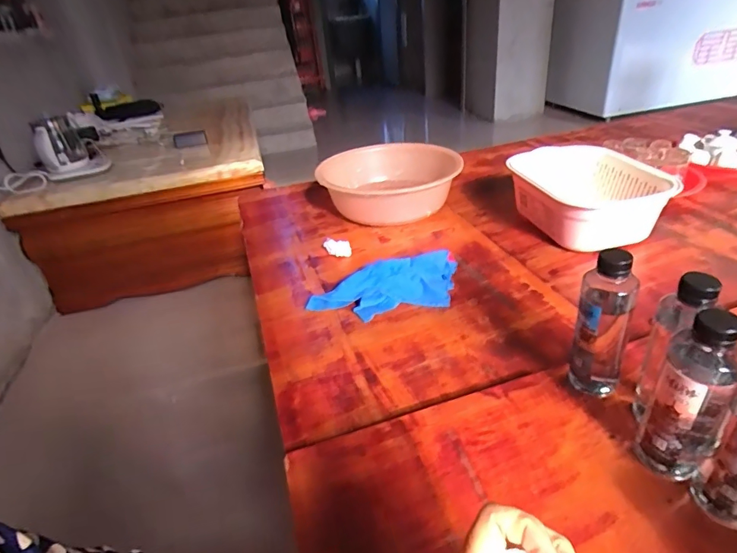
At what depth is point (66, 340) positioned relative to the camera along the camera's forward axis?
5.573 feet

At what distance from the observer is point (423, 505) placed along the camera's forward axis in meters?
0.437

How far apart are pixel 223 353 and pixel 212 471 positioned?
754 mm

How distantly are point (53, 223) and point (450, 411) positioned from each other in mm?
1692

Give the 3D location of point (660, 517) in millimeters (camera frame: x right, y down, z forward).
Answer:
(264, 217, 407)

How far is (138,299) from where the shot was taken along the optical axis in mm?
1884

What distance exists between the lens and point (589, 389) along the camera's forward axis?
53.4 cm

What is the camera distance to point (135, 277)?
72.48 inches

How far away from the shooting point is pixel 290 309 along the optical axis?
77.7cm

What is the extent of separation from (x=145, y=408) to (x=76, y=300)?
63.2cm

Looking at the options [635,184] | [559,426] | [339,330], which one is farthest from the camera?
[635,184]

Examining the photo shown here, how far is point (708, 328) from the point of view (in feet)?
1.193

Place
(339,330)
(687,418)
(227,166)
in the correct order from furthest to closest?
(227,166) → (339,330) → (687,418)

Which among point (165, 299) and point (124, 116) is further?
point (124, 116)

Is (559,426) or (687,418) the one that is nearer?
(687,418)

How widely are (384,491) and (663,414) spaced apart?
0.887 feet

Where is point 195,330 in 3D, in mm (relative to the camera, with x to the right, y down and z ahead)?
(-689, 215, 1810)

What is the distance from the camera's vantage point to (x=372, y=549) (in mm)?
404

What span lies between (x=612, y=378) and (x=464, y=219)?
1.808 feet

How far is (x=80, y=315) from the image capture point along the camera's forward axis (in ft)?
5.983

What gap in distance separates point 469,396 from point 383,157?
29.31 inches

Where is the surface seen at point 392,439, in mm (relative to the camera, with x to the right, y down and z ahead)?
(27, 183, 507)

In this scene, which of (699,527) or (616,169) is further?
(616,169)
